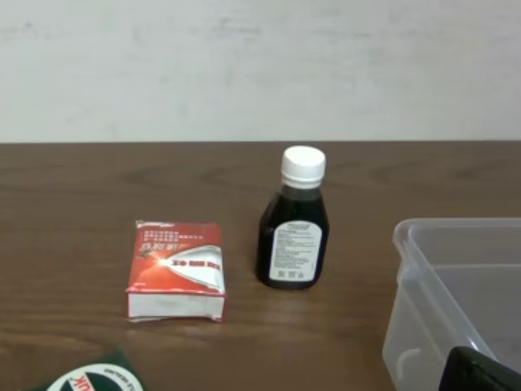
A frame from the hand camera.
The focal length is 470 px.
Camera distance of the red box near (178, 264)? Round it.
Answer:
Around 0.34 meters.
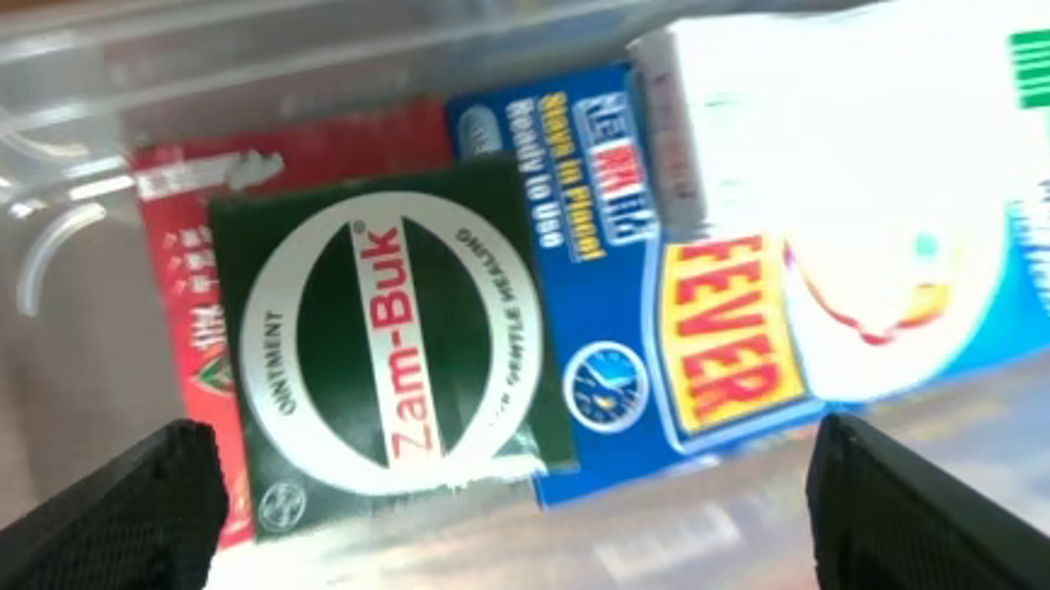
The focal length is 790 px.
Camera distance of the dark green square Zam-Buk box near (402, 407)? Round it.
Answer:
Around 0.15 meters.
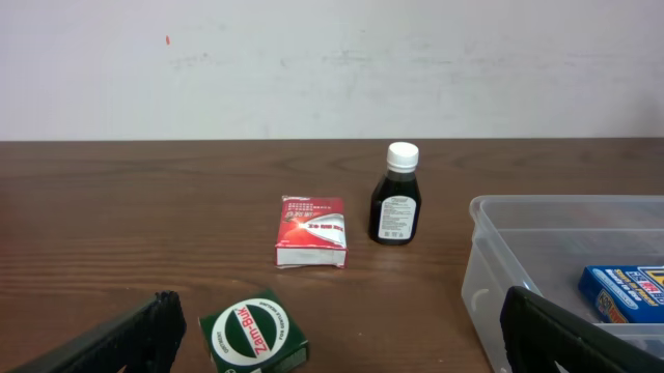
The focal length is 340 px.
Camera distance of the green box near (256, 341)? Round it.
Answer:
Around 0.24 meters.
